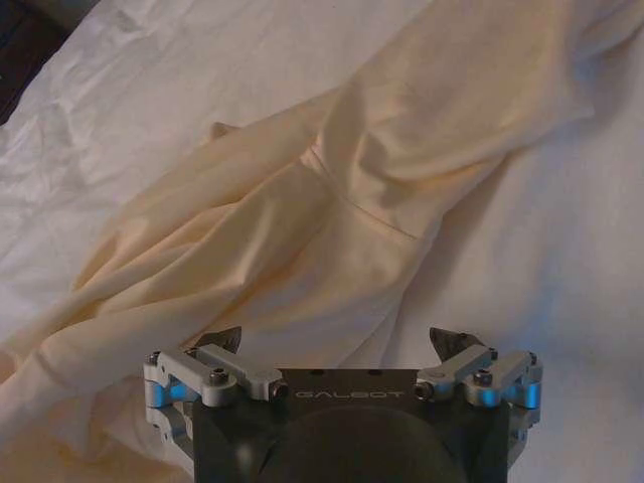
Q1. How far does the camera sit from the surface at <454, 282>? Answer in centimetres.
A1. Estimated at 24.8 centimetres.

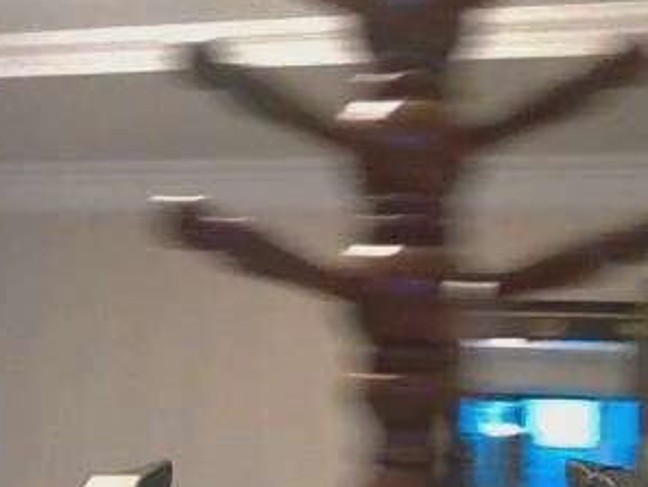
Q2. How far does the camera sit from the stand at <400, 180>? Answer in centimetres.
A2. Estimated at 53.5 centimetres.

